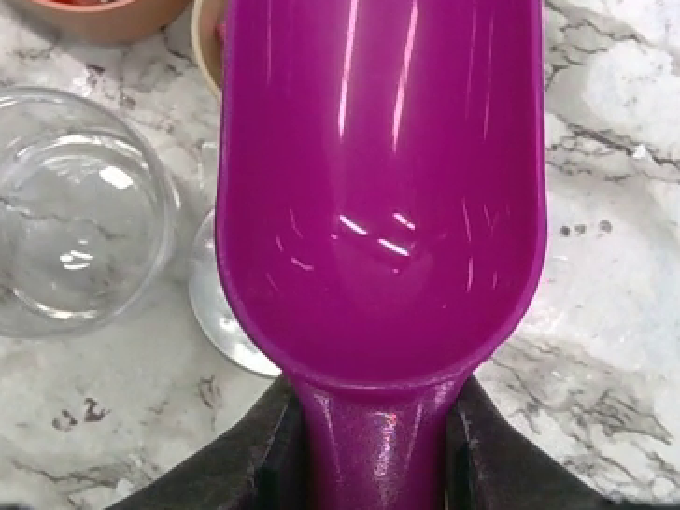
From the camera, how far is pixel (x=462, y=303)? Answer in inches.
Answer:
5.1 in.
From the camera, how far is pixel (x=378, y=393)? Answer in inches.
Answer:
4.5 in.
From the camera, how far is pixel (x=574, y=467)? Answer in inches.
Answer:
12.3 in.
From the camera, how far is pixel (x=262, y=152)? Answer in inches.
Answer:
5.6 in.
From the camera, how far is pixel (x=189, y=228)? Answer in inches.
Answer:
12.2 in.
